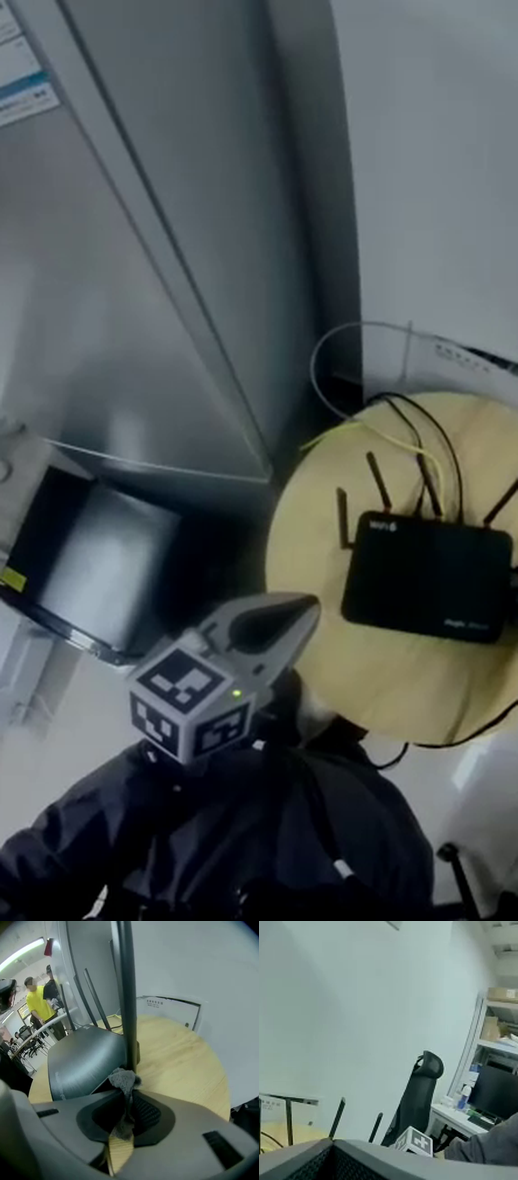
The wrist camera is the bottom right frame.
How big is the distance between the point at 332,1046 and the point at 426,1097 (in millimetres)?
937

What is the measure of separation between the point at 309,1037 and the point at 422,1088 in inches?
37.07

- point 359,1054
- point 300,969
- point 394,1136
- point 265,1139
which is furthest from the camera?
point 394,1136

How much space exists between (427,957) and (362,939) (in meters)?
0.400

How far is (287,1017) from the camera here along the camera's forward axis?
1.592 feet

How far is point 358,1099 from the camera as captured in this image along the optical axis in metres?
0.781

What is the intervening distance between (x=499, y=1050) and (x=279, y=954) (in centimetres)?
202.1

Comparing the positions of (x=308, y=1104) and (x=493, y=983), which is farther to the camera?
(x=493, y=983)

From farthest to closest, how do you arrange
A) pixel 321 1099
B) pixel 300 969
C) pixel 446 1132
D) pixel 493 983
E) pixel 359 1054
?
pixel 493 983, pixel 446 1132, pixel 359 1054, pixel 321 1099, pixel 300 969

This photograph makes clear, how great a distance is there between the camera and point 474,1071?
1.820 m

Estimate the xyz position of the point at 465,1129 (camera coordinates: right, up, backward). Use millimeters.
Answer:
(602, -576, -1279)

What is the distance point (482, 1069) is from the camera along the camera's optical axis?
157.3cm

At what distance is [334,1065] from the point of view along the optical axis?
2.129 ft

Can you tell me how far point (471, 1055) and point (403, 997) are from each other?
138.3cm

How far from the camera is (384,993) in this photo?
28.72 inches

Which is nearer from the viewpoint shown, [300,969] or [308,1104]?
[300,969]

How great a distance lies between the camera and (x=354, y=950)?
0.587 meters

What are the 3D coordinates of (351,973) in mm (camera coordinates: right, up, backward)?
(-123, 281, -604)

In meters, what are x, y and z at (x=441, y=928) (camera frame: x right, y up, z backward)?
(0.331, 0.673, -0.906)

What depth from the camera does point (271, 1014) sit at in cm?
44.8

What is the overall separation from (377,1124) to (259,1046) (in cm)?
41.8

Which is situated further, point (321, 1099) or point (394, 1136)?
point (394, 1136)

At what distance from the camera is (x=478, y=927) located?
69.25 inches
